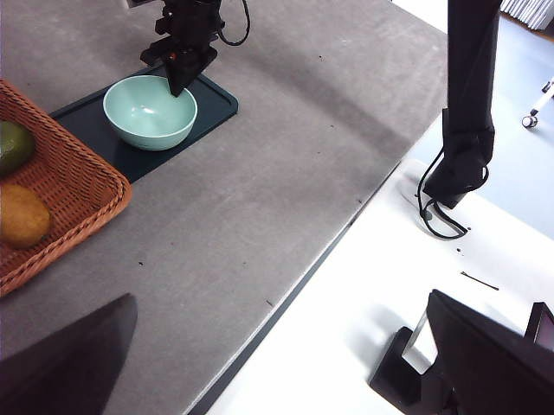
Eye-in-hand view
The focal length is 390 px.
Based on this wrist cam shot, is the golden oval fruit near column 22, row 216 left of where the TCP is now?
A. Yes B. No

A

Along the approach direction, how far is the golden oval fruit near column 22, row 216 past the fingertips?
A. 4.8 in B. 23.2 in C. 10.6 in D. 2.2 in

C

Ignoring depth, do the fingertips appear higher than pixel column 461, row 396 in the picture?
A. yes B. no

A

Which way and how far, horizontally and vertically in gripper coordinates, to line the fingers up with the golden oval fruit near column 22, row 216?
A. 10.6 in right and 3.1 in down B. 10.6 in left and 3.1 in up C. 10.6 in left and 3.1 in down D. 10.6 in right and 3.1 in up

C

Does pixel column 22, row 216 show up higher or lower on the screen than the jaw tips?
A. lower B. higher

B

